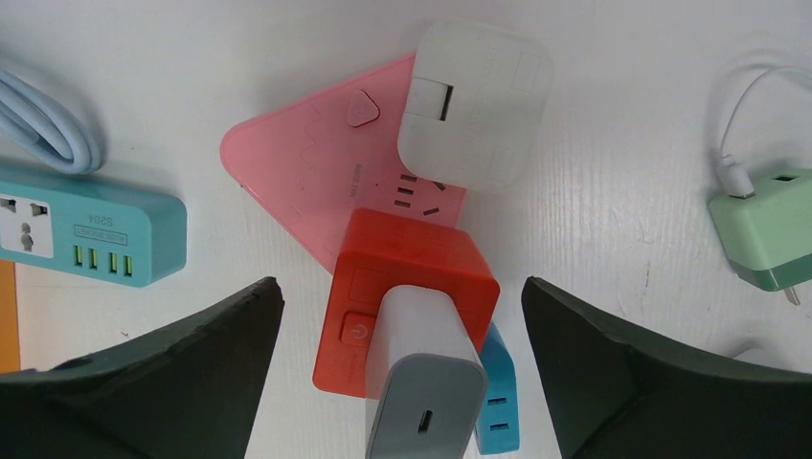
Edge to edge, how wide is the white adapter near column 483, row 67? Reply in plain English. My estimate is 5.5 centimetres.
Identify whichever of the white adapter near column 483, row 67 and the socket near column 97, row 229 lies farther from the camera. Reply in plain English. It would be the socket.
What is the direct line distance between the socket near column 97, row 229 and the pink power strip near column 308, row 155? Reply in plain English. Close to 13.9 centimetres.
